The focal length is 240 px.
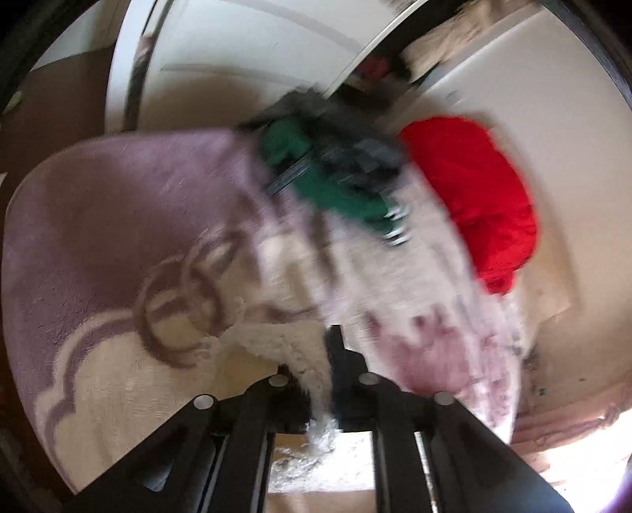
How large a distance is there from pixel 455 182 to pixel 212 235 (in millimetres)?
1038

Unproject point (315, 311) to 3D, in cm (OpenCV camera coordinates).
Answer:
(-0.5, 6.5, 35.5)

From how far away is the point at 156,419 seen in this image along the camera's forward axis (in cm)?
18.6

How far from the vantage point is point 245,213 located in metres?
0.370

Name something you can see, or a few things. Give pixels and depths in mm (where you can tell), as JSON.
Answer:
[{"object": "green garment", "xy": [336, 185], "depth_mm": 445}, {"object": "purple patterned blanket", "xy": [103, 220]}, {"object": "white panelled door", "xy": [245, 51]}]

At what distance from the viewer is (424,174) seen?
3.164 feet

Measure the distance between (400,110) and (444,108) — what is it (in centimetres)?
41.0

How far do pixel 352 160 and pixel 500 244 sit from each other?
926mm

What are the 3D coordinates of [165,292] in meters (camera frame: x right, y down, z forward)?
(-0.188, 0.029, 0.253)

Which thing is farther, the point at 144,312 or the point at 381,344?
the point at 381,344

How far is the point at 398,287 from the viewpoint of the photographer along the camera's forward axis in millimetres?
499

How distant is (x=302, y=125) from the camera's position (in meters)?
0.383

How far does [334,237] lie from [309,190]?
10.1 centimetres

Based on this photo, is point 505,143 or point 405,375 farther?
point 505,143

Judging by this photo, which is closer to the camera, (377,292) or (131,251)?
(131,251)

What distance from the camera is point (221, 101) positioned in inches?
30.05

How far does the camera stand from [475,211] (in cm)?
90.3

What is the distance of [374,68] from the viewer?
1209 millimetres
